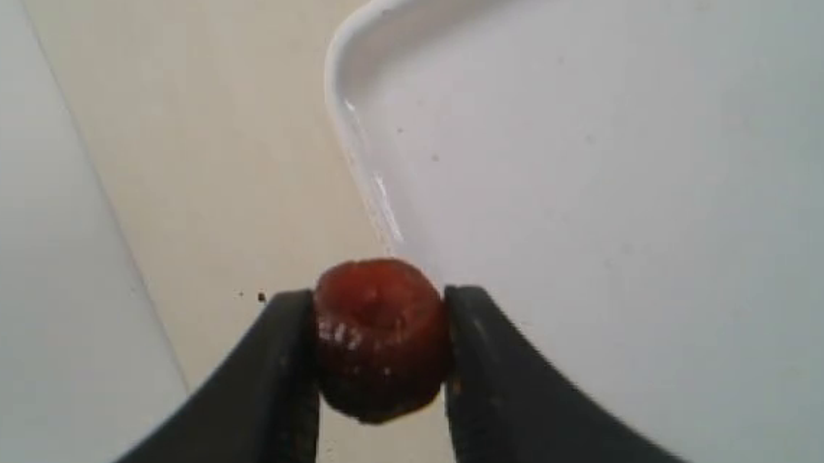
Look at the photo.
Operator: Which of the white tray located at (583,108) and the wrinkled red-brown date is at the greater distance from the camera?
Robot: the white tray
Operator: Estimate the wrinkled red-brown date's real width, not how big it looks in the image. Give it in centimeters.
Robot: approximately 2.0 centimeters
